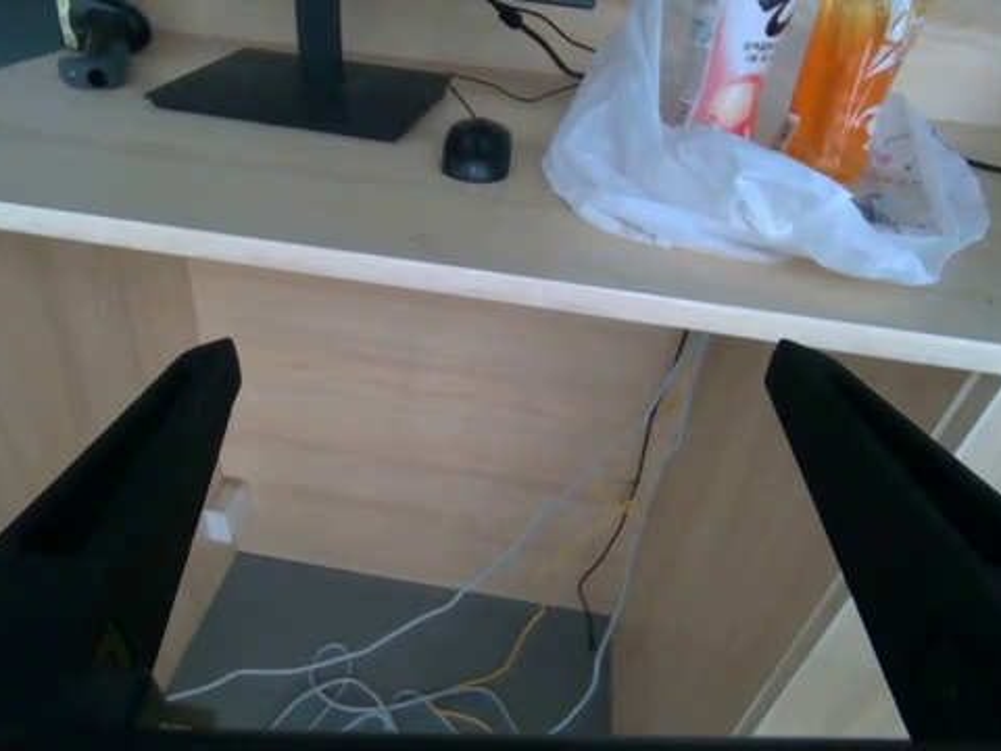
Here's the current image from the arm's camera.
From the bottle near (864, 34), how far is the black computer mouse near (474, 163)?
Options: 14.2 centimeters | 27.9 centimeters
27.9 centimeters
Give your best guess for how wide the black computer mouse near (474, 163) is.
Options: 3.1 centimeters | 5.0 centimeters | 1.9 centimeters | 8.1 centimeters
5.0 centimeters
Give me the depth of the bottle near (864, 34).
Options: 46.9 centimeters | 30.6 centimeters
46.9 centimeters
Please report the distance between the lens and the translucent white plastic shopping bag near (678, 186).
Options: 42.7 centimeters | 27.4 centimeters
42.7 centimeters
